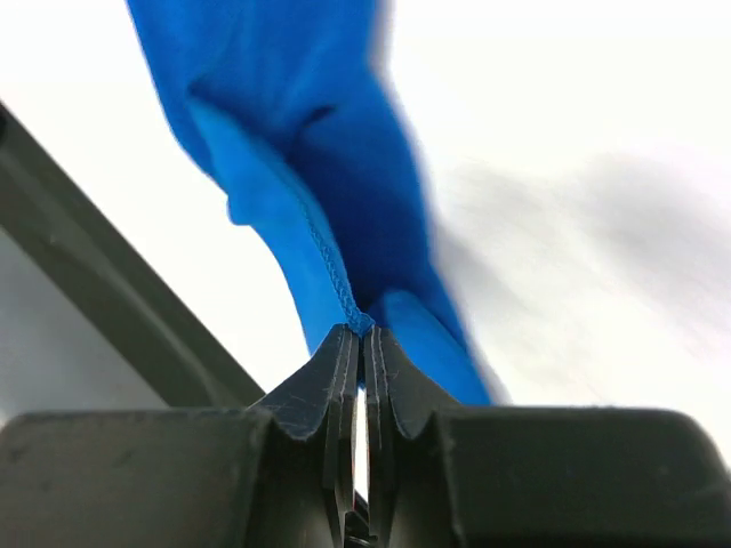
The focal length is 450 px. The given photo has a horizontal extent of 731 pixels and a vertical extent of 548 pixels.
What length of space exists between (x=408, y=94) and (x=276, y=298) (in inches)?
7.12

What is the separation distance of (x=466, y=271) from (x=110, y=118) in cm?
28.8

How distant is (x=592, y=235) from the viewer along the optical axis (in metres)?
0.240

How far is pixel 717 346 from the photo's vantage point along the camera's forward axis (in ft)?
0.780

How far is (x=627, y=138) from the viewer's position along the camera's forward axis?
0.215 m

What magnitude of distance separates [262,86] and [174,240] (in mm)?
163

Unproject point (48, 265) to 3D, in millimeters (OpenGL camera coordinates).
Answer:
(-319, 7, -452)

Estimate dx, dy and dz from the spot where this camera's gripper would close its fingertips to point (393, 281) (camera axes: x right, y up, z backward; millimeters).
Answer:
(22, 13, -135)

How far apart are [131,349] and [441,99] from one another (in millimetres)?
391

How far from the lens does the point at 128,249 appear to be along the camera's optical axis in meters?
0.393

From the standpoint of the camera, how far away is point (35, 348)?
0.536 meters

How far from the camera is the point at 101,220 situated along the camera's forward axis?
15.42 inches

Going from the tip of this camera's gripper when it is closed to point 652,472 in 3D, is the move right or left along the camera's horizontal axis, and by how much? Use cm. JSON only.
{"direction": "right", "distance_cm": 2.3}

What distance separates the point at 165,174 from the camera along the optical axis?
0.340 metres

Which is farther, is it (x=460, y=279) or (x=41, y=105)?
(x=41, y=105)

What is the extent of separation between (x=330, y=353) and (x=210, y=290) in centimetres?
28.7

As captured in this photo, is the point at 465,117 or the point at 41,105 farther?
the point at 41,105

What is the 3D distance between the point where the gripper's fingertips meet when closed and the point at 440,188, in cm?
13.9

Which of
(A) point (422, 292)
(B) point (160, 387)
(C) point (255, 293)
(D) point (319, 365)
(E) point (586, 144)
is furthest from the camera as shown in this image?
(B) point (160, 387)

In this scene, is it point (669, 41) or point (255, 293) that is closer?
point (669, 41)

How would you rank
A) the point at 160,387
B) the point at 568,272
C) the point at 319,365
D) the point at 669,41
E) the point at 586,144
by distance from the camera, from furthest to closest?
the point at 160,387 > the point at 568,272 > the point at 586,144 > the point at 669,41 > the point at 319,365

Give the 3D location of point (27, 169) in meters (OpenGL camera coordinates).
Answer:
(-0.303, 0.093, -0.402)

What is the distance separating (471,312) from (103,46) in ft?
1.028

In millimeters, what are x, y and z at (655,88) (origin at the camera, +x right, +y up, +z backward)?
(133, 84, -203)

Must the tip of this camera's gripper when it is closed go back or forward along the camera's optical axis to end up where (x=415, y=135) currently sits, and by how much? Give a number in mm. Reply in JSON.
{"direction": "forward", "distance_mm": 105}

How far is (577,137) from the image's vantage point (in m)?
0.223

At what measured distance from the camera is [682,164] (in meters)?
0.211
